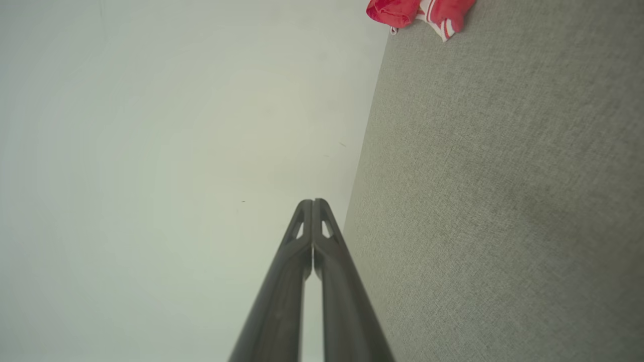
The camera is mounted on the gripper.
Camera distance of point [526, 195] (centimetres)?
About 13.8 centimetres
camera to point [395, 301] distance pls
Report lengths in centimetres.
About 26.8 centimetres
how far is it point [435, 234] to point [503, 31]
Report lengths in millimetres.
About 154 millimetres
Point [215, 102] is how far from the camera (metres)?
About 0.544 metres
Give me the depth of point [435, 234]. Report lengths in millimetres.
About 212 millimetres
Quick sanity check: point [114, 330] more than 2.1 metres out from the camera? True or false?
False
